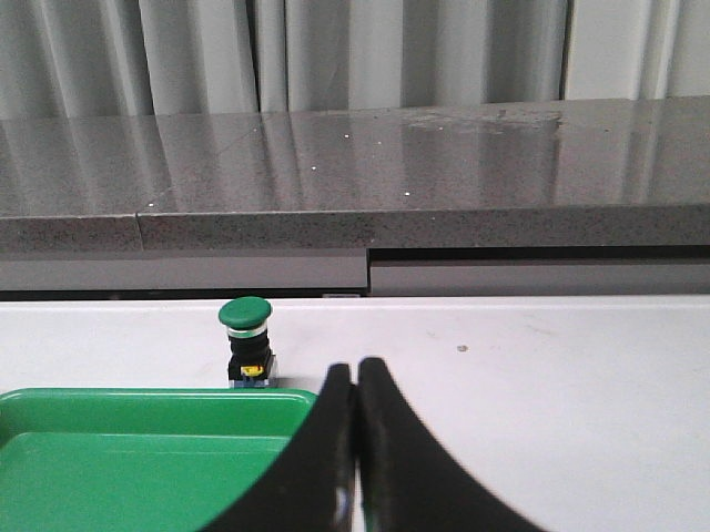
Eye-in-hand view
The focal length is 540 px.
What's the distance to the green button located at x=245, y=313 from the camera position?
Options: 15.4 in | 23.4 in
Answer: 15.4 in
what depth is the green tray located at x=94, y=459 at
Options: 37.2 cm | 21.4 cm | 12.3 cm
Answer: 37.2 cm
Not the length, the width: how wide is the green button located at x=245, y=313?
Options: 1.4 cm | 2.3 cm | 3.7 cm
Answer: 3.7 cm
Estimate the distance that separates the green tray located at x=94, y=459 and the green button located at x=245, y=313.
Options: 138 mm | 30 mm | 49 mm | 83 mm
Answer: 138 mm
